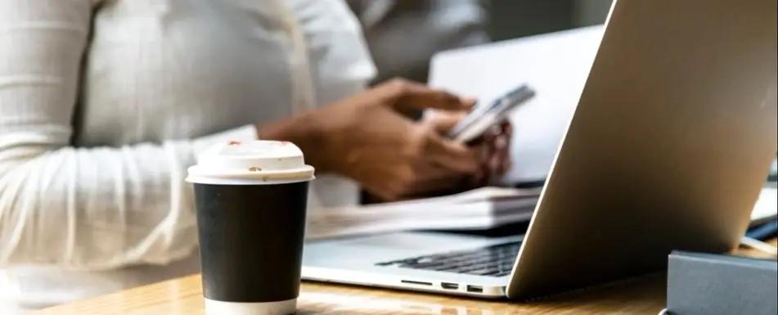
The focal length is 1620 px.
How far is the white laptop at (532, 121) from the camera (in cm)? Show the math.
Opposite edges: (429, 73), (589, 73)
True size ≈ 20.4 cm
Size in the image = 589 - 429 = 160 px
Depth = focal length · true size / size in the image = 1620 · 20.4 / 160 = 206.6 cm
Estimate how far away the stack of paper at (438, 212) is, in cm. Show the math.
Opposite edges: (307, 218), (535, 205)
True size ≈ 23.2 cm
Size in the image = √((535 - 307)² + (218 - 205)²) = 228 px
Depth = focal length · true size / size in the image = 1620 · 23.2 / 228 = 164.8 cm
